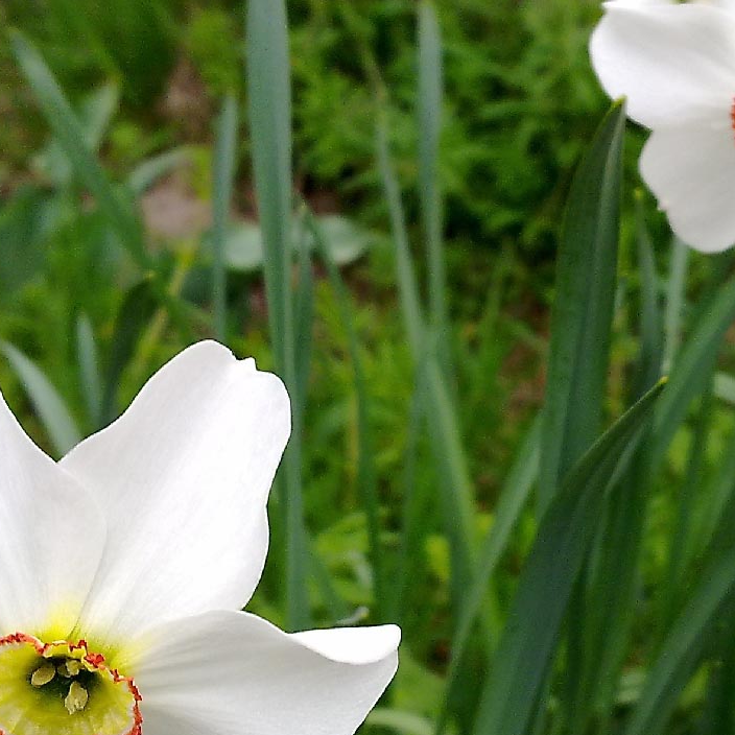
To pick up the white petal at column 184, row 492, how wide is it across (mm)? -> About 20 millimetres.
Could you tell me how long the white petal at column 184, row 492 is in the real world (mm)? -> About 30 millimetres.
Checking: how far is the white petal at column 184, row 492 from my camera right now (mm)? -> About 164 millimetres.
